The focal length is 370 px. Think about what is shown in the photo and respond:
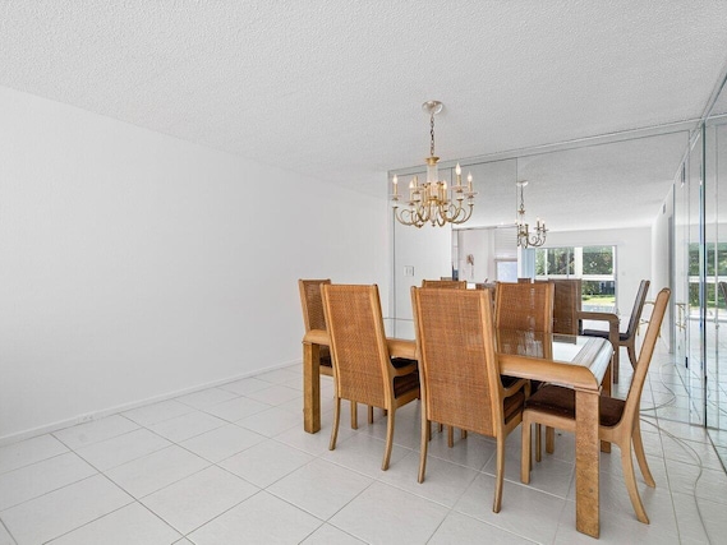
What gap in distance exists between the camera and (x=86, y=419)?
2740 millimetres

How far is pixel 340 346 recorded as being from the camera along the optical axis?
2.23m

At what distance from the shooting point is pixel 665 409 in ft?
9.28

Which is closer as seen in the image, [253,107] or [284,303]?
[253,107]

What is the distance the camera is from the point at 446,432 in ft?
8.33

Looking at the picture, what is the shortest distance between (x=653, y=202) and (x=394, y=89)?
4707 millimetres

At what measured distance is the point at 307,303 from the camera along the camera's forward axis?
2.74 m

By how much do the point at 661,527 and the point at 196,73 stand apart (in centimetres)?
329

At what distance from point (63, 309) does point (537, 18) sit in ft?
11.2

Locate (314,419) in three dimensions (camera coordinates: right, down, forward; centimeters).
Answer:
(-33, 101, 252)

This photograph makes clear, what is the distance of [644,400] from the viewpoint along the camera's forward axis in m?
2.99

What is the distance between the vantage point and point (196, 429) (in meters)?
2.61

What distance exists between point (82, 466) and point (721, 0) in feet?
13.0

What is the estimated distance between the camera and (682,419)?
2.67 m

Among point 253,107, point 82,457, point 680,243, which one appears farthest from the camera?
point 680,243

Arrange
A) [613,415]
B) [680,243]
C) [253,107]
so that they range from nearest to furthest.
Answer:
1. [613,415]
2. [253,107]
3. [680,243]

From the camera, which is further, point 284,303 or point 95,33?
point 284,303

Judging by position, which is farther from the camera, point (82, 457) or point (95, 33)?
point (82, 457)

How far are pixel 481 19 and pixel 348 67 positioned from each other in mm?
770

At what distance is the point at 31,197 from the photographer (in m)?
2.53

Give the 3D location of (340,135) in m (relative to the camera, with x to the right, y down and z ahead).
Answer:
(-0.20, -1.21, 3.25)

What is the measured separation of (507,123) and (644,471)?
2516mm

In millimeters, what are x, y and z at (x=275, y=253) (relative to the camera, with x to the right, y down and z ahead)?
(-992, -217, 4161)
